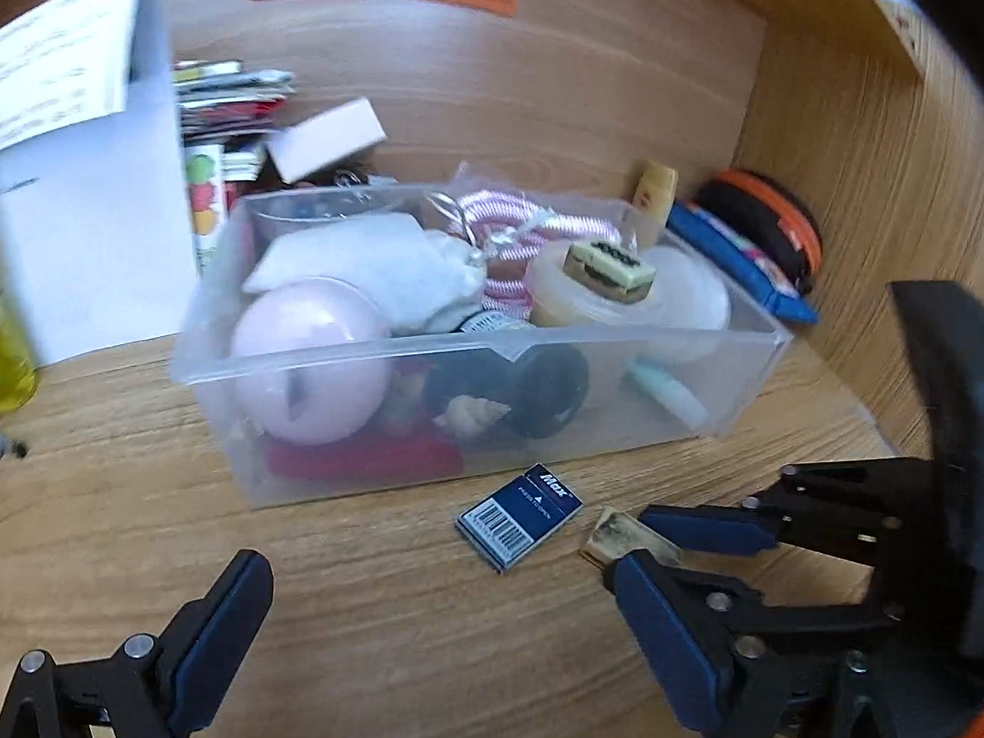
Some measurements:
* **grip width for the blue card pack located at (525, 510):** 0.03 metres
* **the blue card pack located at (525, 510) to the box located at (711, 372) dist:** 0.10 metres
